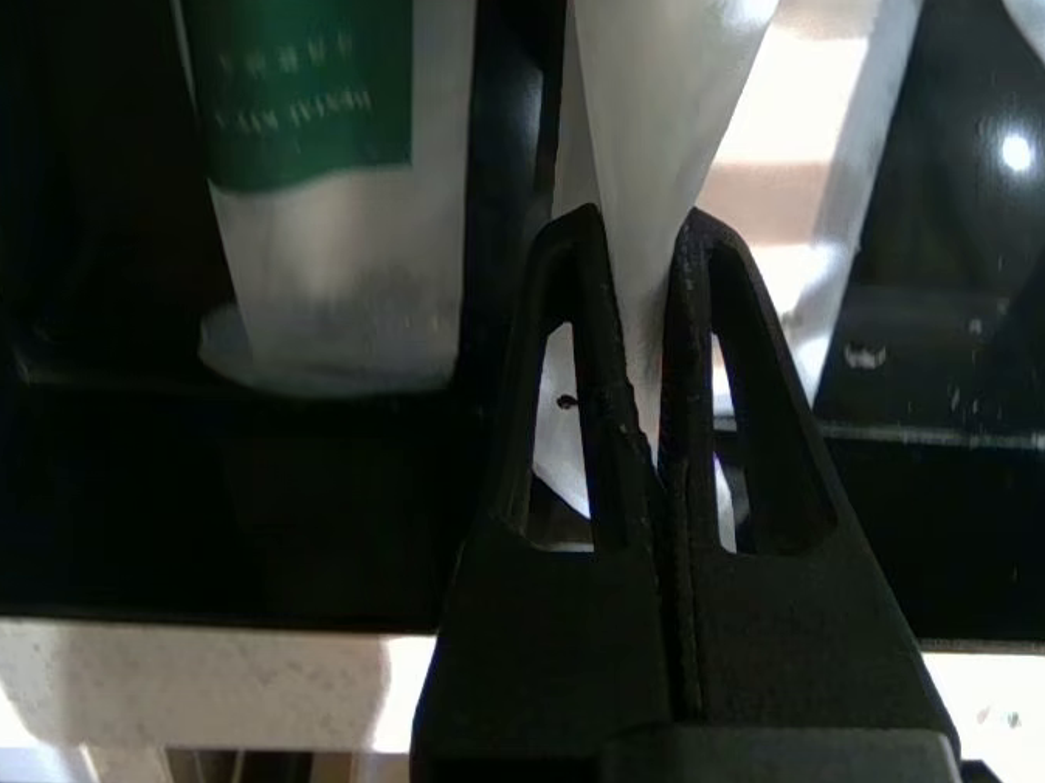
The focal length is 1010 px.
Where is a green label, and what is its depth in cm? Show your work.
Location: (298, 42)
Edge pixels: (193, 79), (410, 72)
Span in pixels = sqrt((410 - 193)^2 + (79 - 72)^2) = 217 px
Physical span: about 2.5 cm
Distance = focal length * physical span / span in pixels = 1010 * 2.5 / 217 = 11.6 cm
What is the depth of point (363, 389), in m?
0.168
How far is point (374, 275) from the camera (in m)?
0.142
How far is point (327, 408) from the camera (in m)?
0.174
